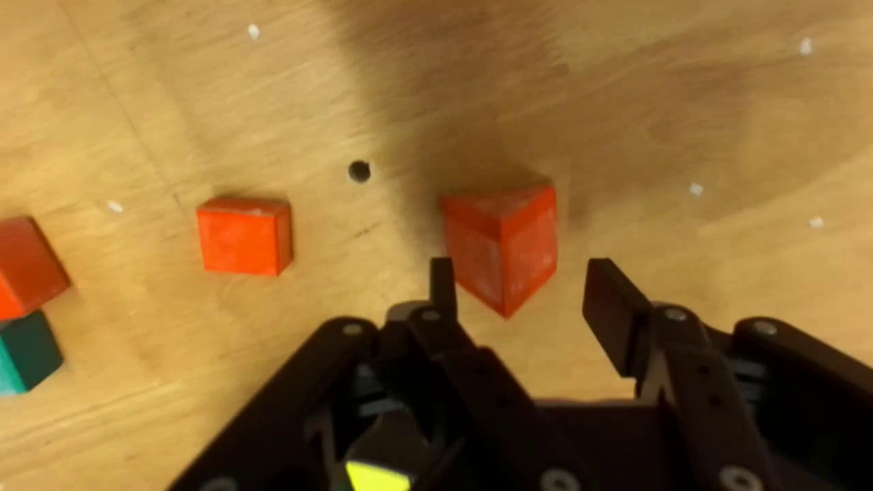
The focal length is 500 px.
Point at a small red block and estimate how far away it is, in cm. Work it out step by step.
Pixel: (238, 240)
Opposite edges: (244, 197), (244, 273)
Apparent size = 273 − 197 = 76 px
True size ≈ 3.2 cm
Distance from the camera = focal length × true size ÷ apparent size = 500 × 3.2 ÷ 76 = 21.1 cm
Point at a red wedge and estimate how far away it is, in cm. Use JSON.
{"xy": [502, 238], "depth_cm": 16.9}
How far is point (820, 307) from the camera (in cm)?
21.5
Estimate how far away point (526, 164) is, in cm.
19.8
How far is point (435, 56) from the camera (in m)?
0.184
